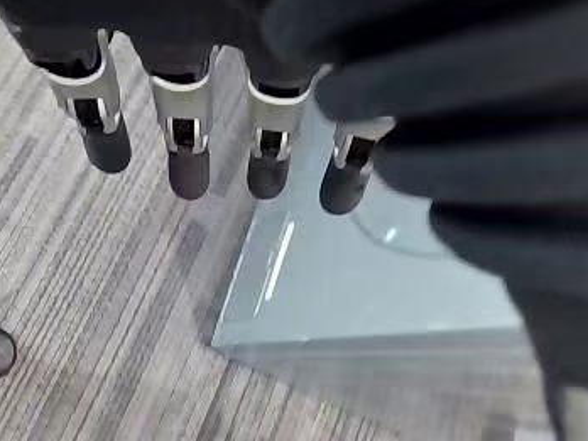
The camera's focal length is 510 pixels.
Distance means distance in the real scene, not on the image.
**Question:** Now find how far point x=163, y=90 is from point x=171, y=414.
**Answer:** Roughly 54.1 cm.

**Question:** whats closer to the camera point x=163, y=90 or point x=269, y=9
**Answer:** Point x=269, y=9.

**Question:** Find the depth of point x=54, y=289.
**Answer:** Roughly 57.1 cm.

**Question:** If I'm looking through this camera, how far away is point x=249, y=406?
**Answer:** Roughly 64.0 cm.

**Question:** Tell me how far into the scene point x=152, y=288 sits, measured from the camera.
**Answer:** Roughly 61.8 cm.

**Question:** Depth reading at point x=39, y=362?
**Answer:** Roughly 54.7 cm.

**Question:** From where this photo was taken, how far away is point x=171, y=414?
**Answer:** Roughly 59.5 cm.

